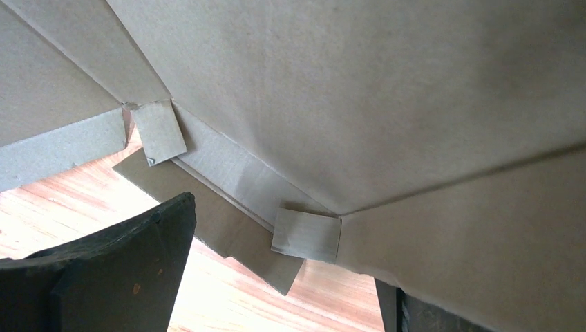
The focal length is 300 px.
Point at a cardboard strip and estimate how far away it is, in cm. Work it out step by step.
Location: (231, 233)
Opposite edges: (128, 157), (293, 279)
Span in pixels = sqrt((293 - 128)**2 + (279 - 157)**2) = 205 px
True span ~ 12.8 cm
Distance = focal length * true span / span in pixels = 300 * 12.8 / 205 = 18.7 cm
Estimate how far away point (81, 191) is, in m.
0.205
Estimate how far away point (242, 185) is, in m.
0.184
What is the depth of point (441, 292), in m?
0.069
